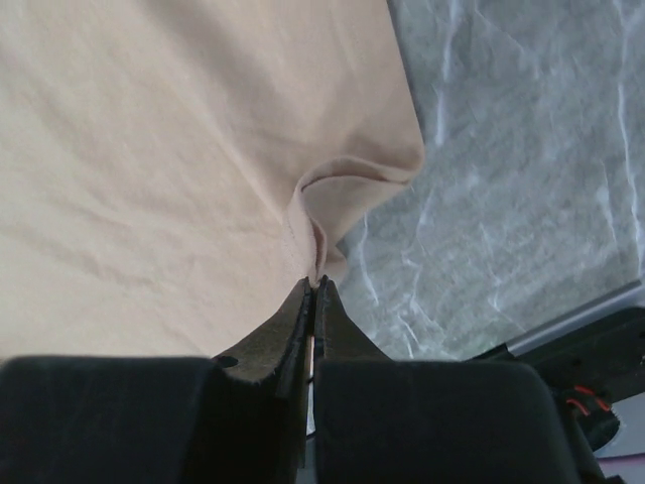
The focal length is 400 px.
What distance separates the surface at (614,110) from the surface at (356,314)? A rough figure will do. Answer: Roughly 7in
the depth at the surface at (614,110)? A rough figure will do. Answer: Roughly 7in
Could you check which is nearer to the camera, the surface at (298,30) or the surface at (326,204)? Answer: The surface at (298,30)
